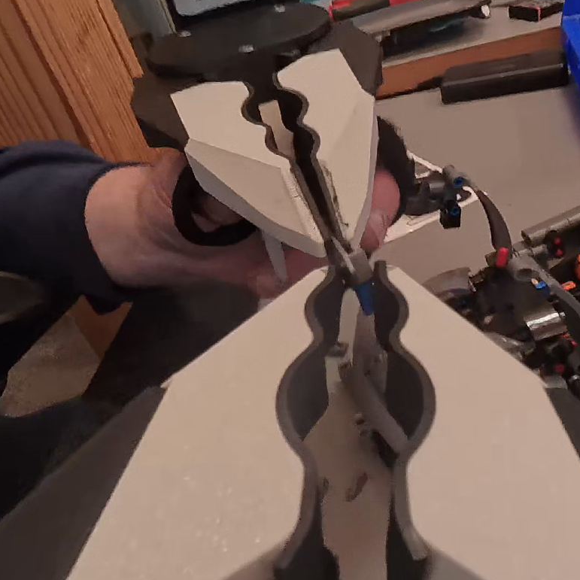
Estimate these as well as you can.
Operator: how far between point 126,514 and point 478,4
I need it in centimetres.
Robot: 75.9cm.
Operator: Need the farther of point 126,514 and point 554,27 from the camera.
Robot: Point 554,27.
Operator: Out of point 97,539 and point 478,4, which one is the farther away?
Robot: Point 478,4.
